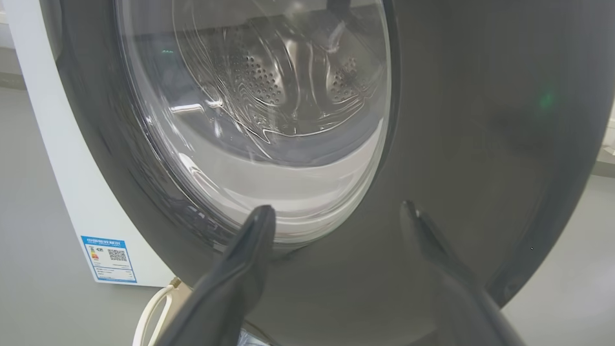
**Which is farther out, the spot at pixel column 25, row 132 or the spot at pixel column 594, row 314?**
spot at pixel column 25, row 132

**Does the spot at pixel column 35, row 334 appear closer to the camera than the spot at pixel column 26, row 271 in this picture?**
Yes.

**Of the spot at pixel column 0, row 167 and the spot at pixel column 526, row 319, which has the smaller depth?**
spot at pixel column 526, row 319

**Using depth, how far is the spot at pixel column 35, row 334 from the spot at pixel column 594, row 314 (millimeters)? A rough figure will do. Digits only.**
1054

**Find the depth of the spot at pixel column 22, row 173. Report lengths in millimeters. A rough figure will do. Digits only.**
839

